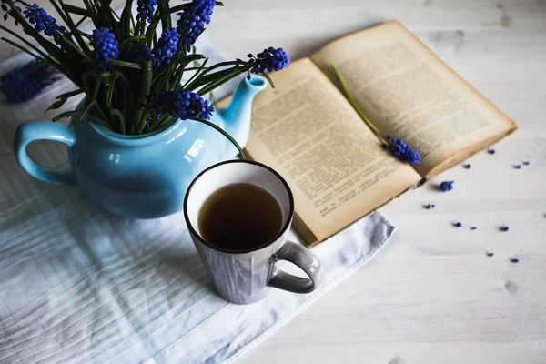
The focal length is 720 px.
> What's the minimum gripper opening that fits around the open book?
Around 22.6 cm across.
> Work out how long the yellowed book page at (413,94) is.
It comes to about 19.1 cm.
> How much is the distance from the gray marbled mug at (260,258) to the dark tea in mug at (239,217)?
~5.6 cm
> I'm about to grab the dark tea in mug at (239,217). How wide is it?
That'd be about 6.7 cm.
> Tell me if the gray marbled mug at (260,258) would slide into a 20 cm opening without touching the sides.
yes
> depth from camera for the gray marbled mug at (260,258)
Somewhere near 54.3 cm.
